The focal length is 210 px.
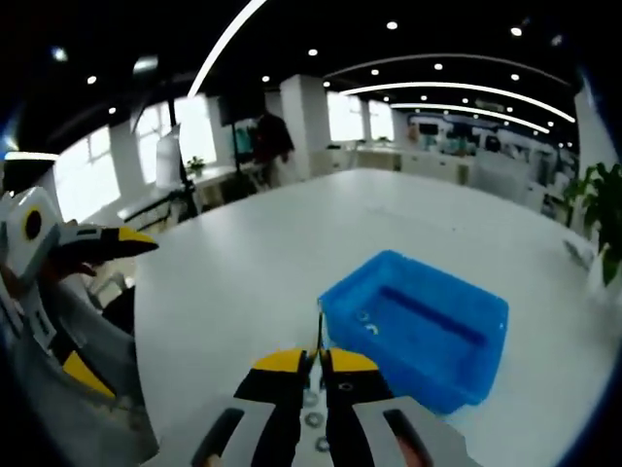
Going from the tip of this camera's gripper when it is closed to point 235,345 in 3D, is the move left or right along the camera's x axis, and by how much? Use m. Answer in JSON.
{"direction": "left", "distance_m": 0.092}

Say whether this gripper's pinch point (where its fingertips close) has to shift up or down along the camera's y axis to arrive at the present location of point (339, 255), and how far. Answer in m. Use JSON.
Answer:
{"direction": "up", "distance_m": 0.050}

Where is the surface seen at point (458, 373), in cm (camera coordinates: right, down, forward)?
(14.1, 12.1, 13.7)

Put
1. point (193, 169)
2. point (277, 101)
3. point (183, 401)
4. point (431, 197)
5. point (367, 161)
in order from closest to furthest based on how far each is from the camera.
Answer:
point (183, 401), point (431, 197), point (193, 169), point (367, 161), point (277, 101)

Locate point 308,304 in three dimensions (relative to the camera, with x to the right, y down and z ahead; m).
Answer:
(-0.006, 0.070, 0.255)

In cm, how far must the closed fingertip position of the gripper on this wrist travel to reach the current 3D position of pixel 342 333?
5.6

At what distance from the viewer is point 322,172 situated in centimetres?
405.1

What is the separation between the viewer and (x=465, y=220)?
42.6cm

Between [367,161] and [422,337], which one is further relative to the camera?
[367,161]

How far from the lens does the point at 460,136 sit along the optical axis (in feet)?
11.042

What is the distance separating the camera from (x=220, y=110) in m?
1.609

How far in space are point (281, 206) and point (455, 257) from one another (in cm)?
48.3

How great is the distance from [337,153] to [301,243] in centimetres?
379.9

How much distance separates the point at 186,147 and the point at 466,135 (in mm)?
6099

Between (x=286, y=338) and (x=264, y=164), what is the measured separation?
230.2 centimetres

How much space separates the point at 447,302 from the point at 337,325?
0.429 feet

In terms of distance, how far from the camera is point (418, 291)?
0.726 feet

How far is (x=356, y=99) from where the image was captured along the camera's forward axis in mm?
4438

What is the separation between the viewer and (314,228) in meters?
0.451

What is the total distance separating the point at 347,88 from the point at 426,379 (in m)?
5.637

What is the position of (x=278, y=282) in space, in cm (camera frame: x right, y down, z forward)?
(-5.2, 5.0, 29.8)

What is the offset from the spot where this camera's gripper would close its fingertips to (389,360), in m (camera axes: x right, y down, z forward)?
(0.055, 0.026, 0.013)

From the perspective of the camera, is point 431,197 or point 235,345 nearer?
point 235,345

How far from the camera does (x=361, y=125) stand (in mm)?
4827

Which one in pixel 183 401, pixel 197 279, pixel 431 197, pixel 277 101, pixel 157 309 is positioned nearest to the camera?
pixel 183 401

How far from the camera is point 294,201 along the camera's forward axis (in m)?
0.639
